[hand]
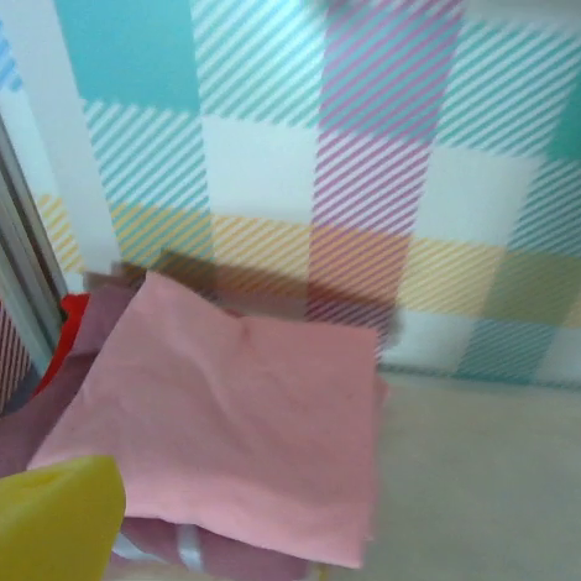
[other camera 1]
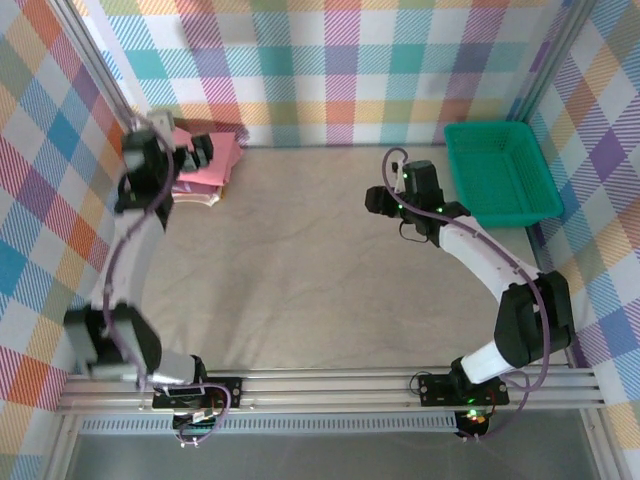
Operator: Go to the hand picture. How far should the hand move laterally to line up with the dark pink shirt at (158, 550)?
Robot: Left: 12.7 cm.
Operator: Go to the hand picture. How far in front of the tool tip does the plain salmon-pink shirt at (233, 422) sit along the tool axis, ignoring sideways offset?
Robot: About 19.8 cm.
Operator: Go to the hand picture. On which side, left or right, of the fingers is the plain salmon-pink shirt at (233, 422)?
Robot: Left.
